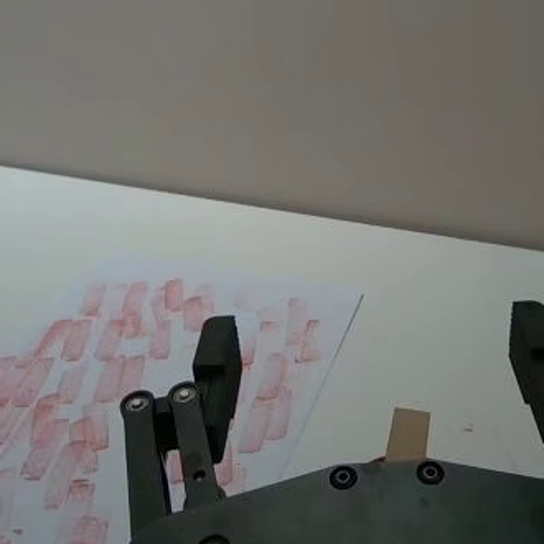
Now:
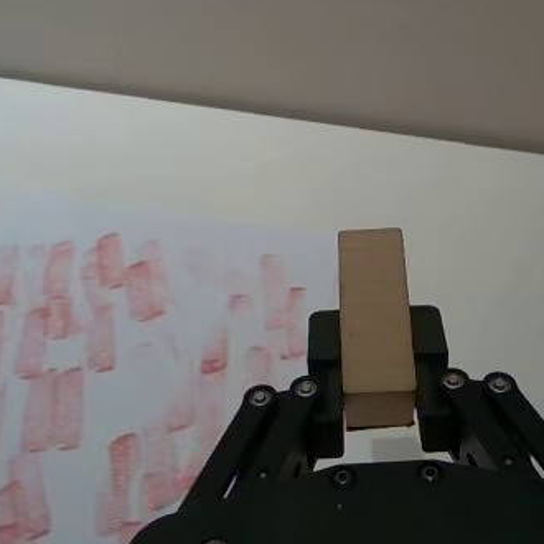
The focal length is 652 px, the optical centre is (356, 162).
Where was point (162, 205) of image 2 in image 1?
[217, 264]
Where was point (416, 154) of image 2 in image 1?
[420, 243]
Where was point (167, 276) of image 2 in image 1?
[215, 306]
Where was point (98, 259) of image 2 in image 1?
[165, 294]
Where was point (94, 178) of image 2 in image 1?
[168, 245]
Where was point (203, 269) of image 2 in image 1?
[243, 304]
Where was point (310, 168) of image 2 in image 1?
[334, 248]
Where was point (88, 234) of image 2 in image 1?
[159, 278]
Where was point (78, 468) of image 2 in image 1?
hidden
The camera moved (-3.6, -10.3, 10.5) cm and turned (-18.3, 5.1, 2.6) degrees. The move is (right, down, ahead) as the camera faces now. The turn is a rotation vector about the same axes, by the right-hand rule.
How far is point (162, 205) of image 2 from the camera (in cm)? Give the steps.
Same point in image 1: (217, 264)
Lens distortion: small
With the camera's turn undone = (217, 264) rotated by (18.3, -5.1, -2.6) degrees = (155, 62)
Parallax in y = 62 - 205 = -143 px
Pixels from centre = 62 - 162 = -100 px
Depth = (focal length · move down - pixels from centre · move ahead) / parallax = (652 · (-10.3) - (-100) · 10.5) / (-143) = (-6715.6 - (-1050)) / (-143) = -5665.6 / (-143) = 39.6 cm
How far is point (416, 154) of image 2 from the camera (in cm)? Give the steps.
Same point in image 1: (420, 243)
Lens distortion: small
With the camera's turn undone = (420, 243) rotated by (18.3, -5.1, -2.6) degrees = (361, 31)
Parallax in y = 31 - 154 = -123 px
Pixels from centre = 31 - 162 = -131 px
Depth = (focal length · move down - pixels from centre · move ahead) / parallax = (652 · (-10.3) - (-131) · 10.5) / (-123) = (-6715.6 - (-1375.5)) / (-123) = -5340.1 / (-123) = 43.4 cm
